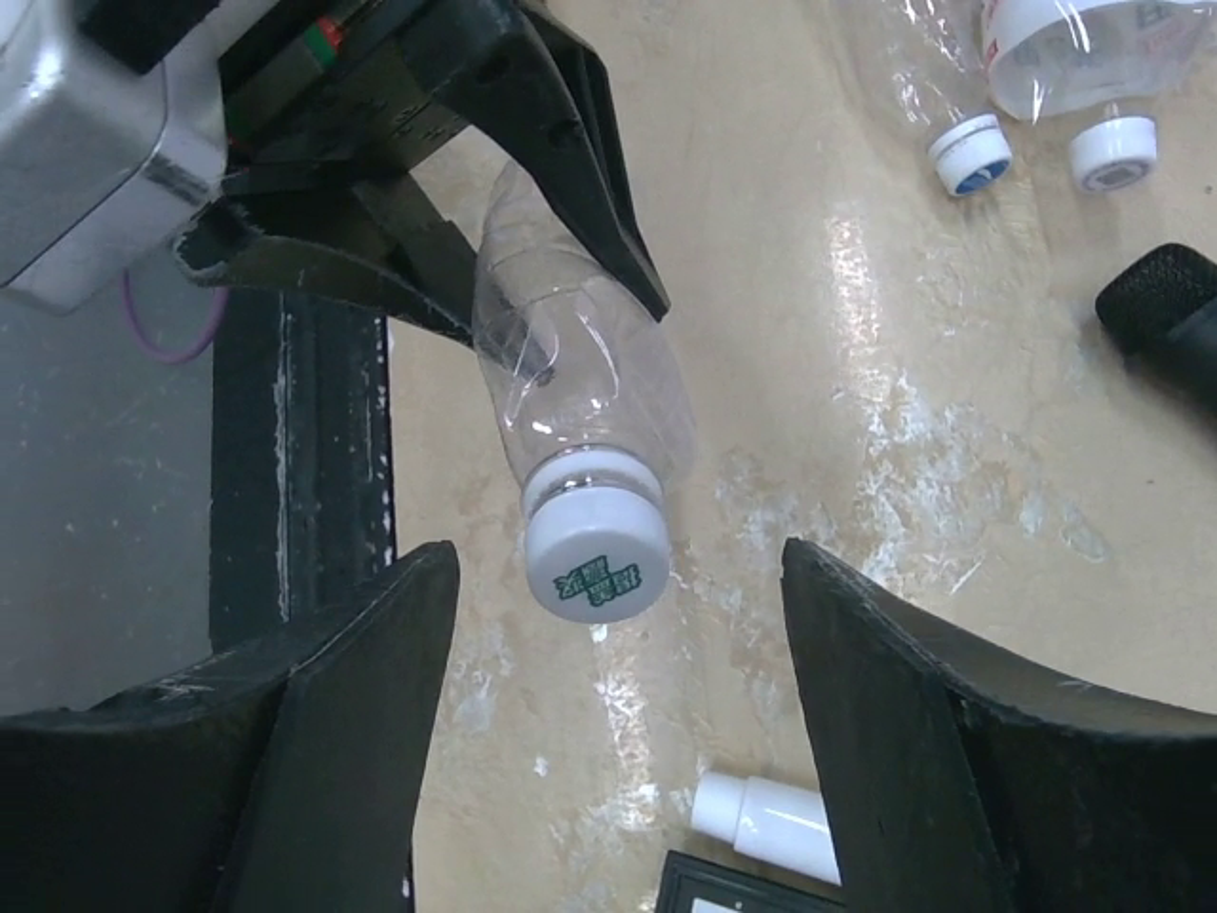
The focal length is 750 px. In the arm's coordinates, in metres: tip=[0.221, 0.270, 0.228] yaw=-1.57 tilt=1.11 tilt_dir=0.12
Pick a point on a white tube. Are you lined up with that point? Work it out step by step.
White tube: pixel (774, 822)
Spot straight below the gripper: (616, 558)
Gap right in the picture ≈ 0.021 m
Gap up in the picture ≈ -0.091 m
Picture right, in the arm's axes = (cos(yaw), sin(yaw)) = (cos(-1.57), sin(-1.57)) = (0.001, -1.000)
Picture up, in the arm's axes = (-sin(yaw), cos(yaw)) = (1.000, 0.001)
Move = gap right × picture right + gap up × picture up = 0.021 × (0.001, -1.000) + (-0.091) × (1.000, 0.001) = (-0.091, -0.021) m
Target = tip + move = (0.221, 0.270) + (-0.091, -0.021) = (0.130, 0.249) m
Distance to move = √((-0.091)² + (-0.021)²) = 0.093 m
Lined up (within 0.02 m)? 0.093 ≥ 0.02, so no
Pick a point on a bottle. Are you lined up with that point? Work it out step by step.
Bottle: pixel (594, 409)
Spot straight below the gripper: (616, 558)
Gap right in the picture ≈ -0.008 m
Gap up in the picture ≈ 0.034 m
Picture right, in the arm's axes = (cos(yaw), sin(yaw)) = (cos(-1.57), sin(-1.57)) = (0.001, -1.000)
Picture up, in the arm's axes = (-sin(yaw), cos(yaw)) = (1.000, 0.001)
Move = gap right × picture right + gap up × picture up = -0.008 × (0.001, -1.000) + 0.034 × (1.000, 0.001) = (0.034, 0.008) m
Target = tip + move = (0.221, 0.270) + (0.034, 0.008) = (0.255, 0.278) m
Distance to move = √(0.034² + 0.008²) = 0.035 m
Lined up (within 0.02 m)? 0.035 ≥ 0.02, so no
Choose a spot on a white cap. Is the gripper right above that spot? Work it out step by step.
White cap: pixel (1113, 153)
Spot straight below the gripper: (616, 558)
Gap right in the picture ≈ 0.167 m
Gap up in the picture ≈ 0.174 m
Picture right, in the arm's axes = (cos(yaw), sin(yaw)) = (cos(-1.57), sin(-1.57)) = (0.001, -1.000)
Picture up, in the arm's axes = (-sin(yaw), cos(yaw)) = (1.000, 0.001)
Move = gap right × picture right + gap up × picture up = 0.167 × (0.001, -1.000) + 0.174 × (1.000, 0.001) = (0.174, -0.167) m
Target = tip + move = (0.221, 0.270) + (0.174, -0.167) = (0.395, 0.103) m
Distance to move = √(0.174² + (-0.167)²) = 0.241 m
Lined up (within 0.02 m)? 0.241 ≥ 0.02, so no
